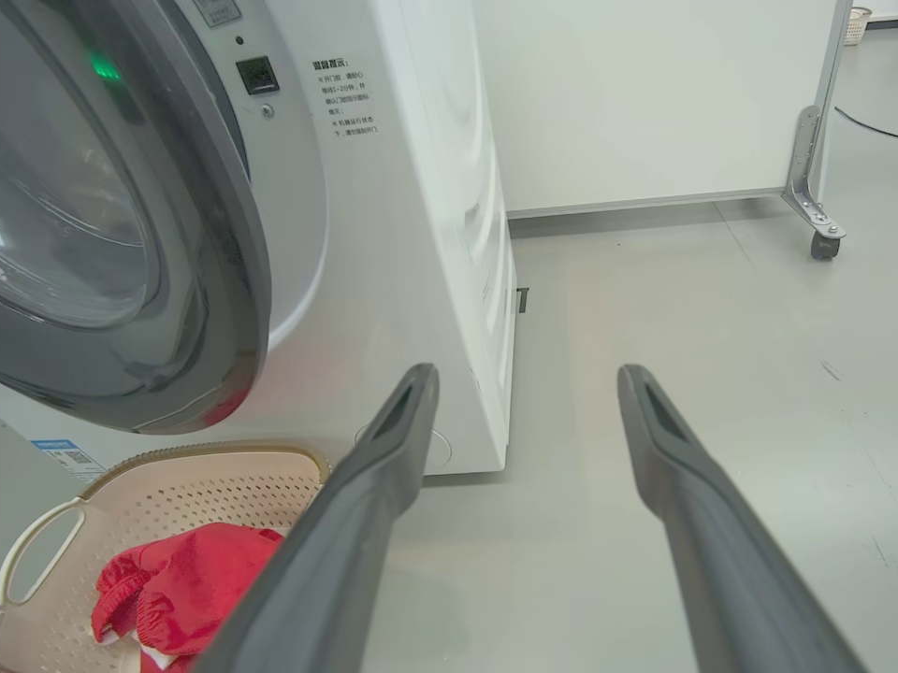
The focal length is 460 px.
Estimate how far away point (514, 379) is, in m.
0.69
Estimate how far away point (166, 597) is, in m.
0.37
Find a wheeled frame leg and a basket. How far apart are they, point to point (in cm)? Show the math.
Wheeled frame leg: pixel (828, 232), depth ≈ 77.5 cm
Basket: pixel (245, 484), depth ≈ 49.2 cm
Difference in the image plane ≈ 91.0 cm
Depth difference = 77.5 - 49.2 = 28.3 cm
Straight-line distance = √(difference in the image plane² + depth difference²) = √(91.0² + 28.3²) = 95.3 cm
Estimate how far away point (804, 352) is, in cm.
65.0
